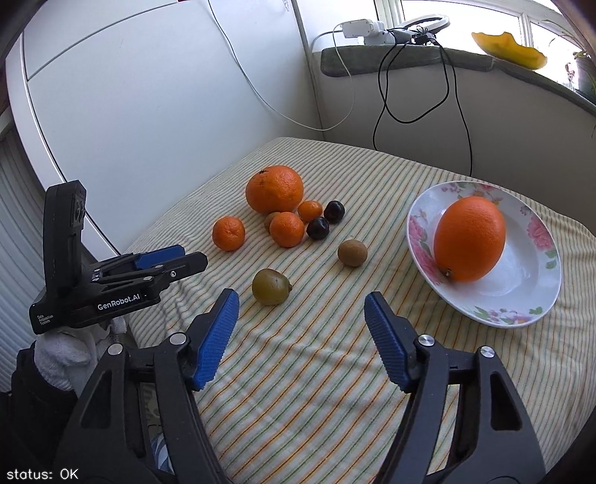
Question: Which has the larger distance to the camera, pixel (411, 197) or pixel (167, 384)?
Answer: pixel (411, 197)

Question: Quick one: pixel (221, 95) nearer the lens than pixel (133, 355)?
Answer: no

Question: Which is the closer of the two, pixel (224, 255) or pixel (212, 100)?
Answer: pixel (224, 255)

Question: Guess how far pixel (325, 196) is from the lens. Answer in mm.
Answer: 299

